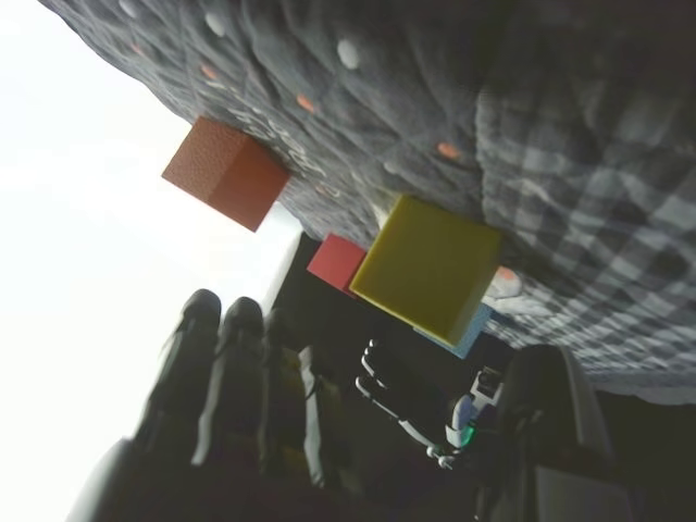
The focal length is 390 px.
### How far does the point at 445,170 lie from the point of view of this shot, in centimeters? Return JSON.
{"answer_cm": 12.4}

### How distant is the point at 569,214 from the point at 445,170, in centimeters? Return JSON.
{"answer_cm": 4.1}

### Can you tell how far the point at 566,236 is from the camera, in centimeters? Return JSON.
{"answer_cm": 12.3}

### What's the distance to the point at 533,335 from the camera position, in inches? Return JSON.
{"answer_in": 12.9}

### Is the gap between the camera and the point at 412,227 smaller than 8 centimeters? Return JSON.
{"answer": false}

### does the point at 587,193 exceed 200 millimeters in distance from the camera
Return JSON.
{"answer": false}

